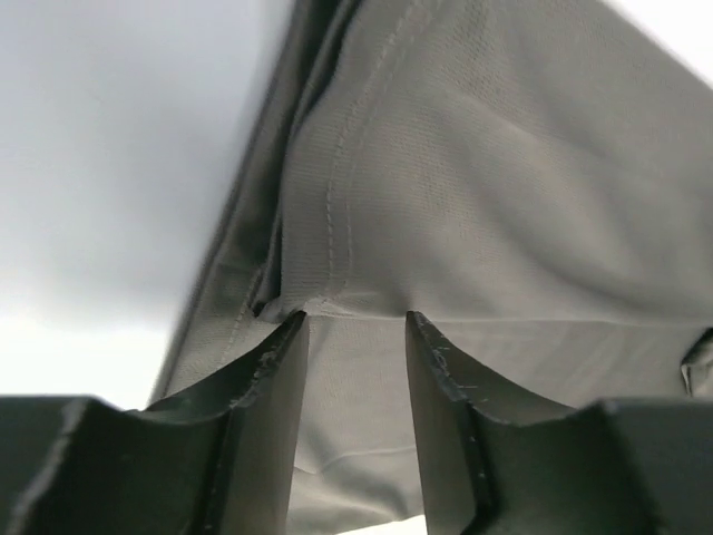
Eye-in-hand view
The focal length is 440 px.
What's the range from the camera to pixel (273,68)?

10.3 cm.

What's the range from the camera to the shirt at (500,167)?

14.9 cm.

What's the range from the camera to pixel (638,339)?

28.8 cm.

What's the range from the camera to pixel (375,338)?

18.1 cm.

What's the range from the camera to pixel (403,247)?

15.0 cm.

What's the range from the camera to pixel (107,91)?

9.3 cm.

